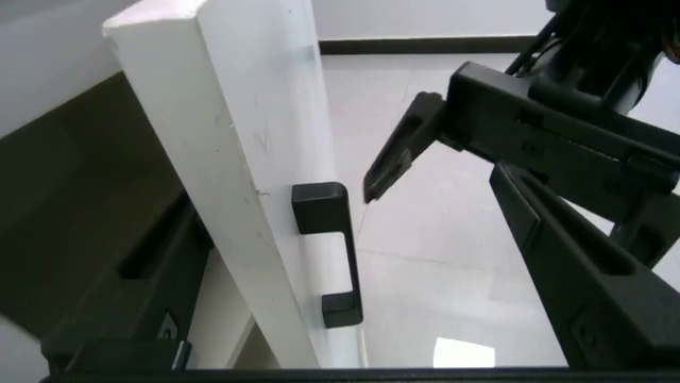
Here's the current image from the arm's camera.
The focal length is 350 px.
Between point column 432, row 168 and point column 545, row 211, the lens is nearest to point column 545, row 211.
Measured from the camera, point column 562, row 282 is four inches away.
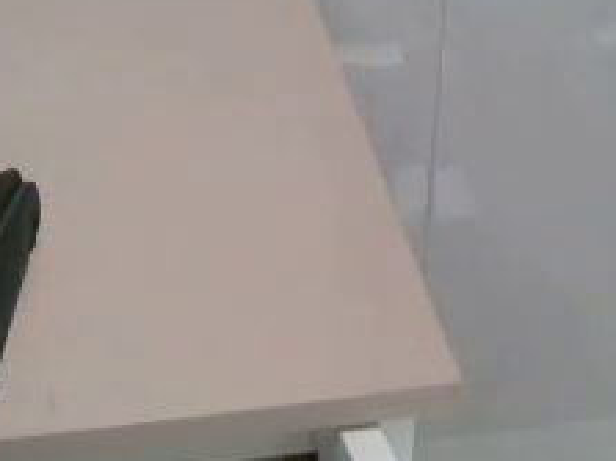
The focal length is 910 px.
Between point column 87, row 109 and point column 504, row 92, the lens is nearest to point column 87, row 109.
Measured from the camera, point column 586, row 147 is forty-two inches away.
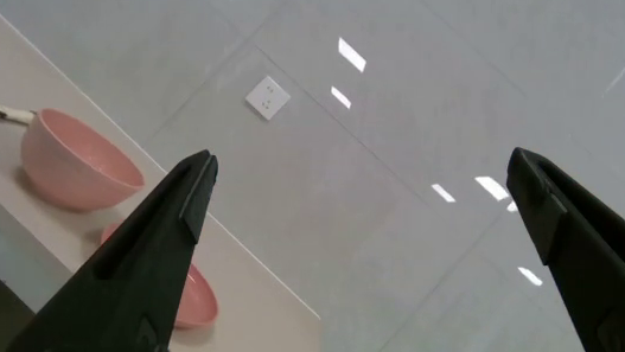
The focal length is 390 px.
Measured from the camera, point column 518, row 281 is thirty-eight inches away.
